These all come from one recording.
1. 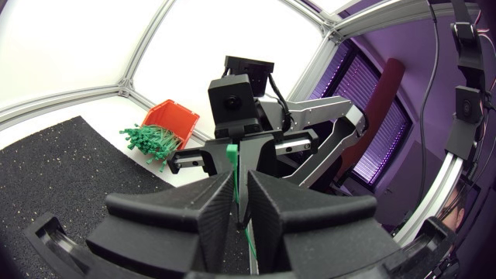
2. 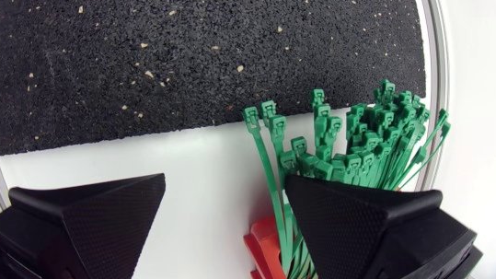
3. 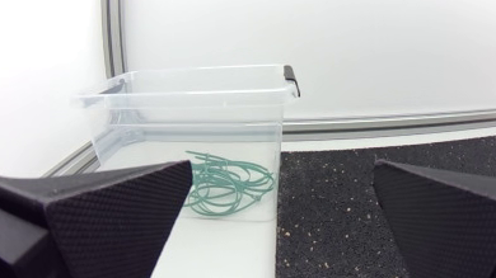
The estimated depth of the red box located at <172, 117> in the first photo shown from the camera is sixty-four centimetres.
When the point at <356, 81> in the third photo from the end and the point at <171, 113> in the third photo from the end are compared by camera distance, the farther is the point at <356, 81> in the third photo from the end.
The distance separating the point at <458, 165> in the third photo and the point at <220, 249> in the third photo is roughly forty centimetres.
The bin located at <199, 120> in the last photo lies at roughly thirty centimetres from the camera.
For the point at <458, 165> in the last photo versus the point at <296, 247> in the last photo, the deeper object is the point at <458, 165> in the last photo.
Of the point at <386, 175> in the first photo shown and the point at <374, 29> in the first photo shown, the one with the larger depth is the point at <386, 175> in the first photo shown.
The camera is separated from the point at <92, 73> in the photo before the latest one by eleven centimetres.
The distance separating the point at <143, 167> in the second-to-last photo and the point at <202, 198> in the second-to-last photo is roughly six centimetres.
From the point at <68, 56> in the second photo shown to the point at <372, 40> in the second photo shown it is twenty-eight centimetres.
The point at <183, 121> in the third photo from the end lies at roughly sixty-four centimetres from the camera.
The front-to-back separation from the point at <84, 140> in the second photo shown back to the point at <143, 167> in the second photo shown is three centimetres.
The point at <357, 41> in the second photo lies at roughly eighteen centimetres from the camera.
